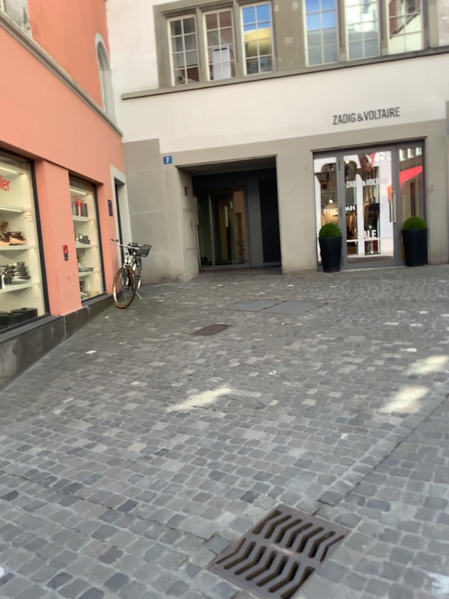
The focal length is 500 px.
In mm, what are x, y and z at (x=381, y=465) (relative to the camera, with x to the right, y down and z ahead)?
(822, 885, 2617)

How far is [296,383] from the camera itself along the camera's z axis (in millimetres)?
3928

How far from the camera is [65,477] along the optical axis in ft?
9.29

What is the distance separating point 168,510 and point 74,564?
0.50 m

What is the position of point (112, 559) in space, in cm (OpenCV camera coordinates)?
(-48, 110, 209)

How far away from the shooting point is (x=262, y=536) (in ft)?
7.16

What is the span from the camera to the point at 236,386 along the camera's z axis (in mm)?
4023

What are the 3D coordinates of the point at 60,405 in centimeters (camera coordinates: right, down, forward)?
(-132, 86, 399)

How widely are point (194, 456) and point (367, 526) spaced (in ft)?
3.69

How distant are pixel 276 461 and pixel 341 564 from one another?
86 cm

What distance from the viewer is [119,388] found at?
13.9 feet

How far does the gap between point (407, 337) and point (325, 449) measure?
7.84ft

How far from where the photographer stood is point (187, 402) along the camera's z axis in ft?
12.4

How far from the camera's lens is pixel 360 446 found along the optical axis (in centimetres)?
283

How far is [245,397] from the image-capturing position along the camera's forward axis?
3.76 metres

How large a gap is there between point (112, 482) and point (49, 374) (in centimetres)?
233

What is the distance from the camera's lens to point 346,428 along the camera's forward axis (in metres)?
3.08
